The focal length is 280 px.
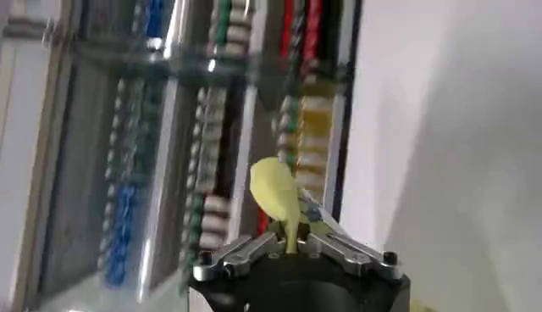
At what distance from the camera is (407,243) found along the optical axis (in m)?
0.317

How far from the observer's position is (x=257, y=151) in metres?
1.407

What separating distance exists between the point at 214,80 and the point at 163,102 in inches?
11.01

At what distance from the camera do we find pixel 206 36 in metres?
1.382

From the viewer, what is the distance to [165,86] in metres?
1.215

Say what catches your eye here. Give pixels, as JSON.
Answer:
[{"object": "shirt", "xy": [279, 197]}]

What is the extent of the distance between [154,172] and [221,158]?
1.059ft

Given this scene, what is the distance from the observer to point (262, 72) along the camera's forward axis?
3.354ft

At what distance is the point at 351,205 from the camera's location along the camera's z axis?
52.9cm

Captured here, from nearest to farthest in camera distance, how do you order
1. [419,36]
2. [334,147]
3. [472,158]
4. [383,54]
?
[472,158] < [419,36] < [383,54] < [334,147]

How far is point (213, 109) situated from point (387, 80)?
33.53 inches

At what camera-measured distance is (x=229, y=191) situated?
1.159 meters

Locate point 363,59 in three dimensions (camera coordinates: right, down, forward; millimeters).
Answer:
(190, -206, 576)

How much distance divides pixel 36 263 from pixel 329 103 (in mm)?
1379

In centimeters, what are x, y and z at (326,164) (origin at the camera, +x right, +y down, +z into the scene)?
(21.5, 2.1, 109.9)

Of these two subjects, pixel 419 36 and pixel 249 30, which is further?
pixel 249 30

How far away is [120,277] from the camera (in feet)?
4.345
